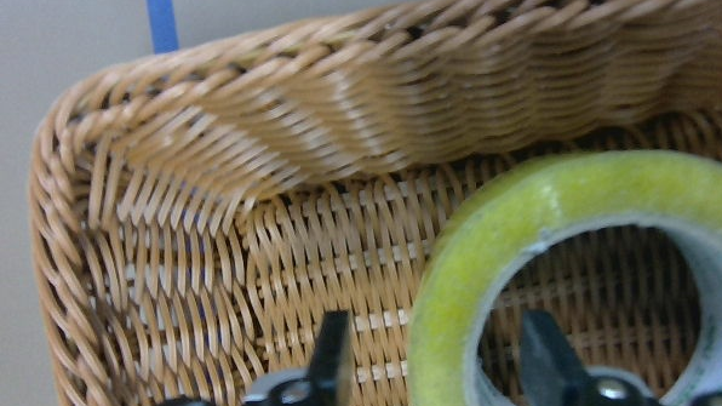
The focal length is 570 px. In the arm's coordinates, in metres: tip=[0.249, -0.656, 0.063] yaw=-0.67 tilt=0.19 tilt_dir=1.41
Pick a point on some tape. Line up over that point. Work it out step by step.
Tape: pixel (582, 192)
Going straight down, the gripper lands at: (438, 345)
Gap right in the picture: about 0.037 m
Gap up in the picture: about 0.042 m
Picture right, in the arm's axes = (cos(yaw), sin(yaw)) = (cos(-0.67), sin(-0.67)) = (0.784, -0.621)
Picture up, in the arm's axes = (-sin(yaw), cos(yaw)) = (0.621, 0.784)
Move = gap right * picture right + gap up * picture up = 0.037 * (0.784, -0.621) + 0.042 * (0.621, 0.784) = (0.055, 0.010) m
Goal = tip + move = (0.249, -0.656) + (0.055, 0.010) = (0.304, -0.646) m
Distance to move = sqrt(0.055^2 + 0.010^2) = 0.056 m
Already lined up (within 0.02 m)? 0.056 >= 0.02, so no
